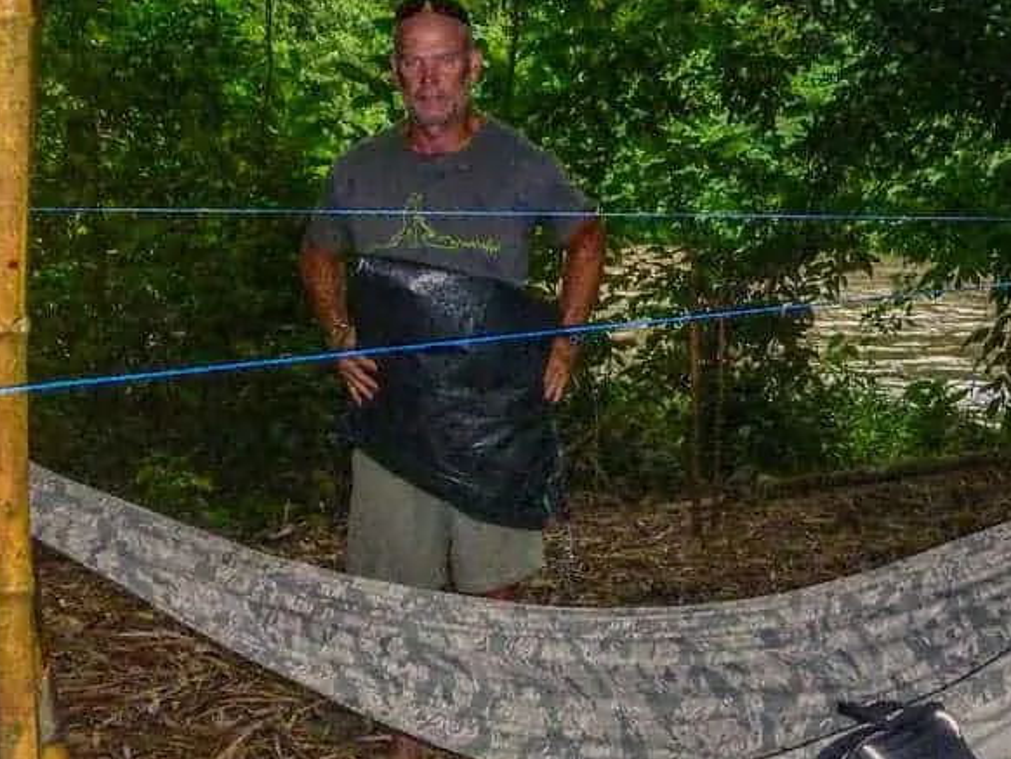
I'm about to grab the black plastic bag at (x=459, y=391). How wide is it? 0.47 metres wide.
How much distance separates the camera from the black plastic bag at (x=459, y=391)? The black plastic bag at (x=459, y=391) sits about 3.46 metres away.
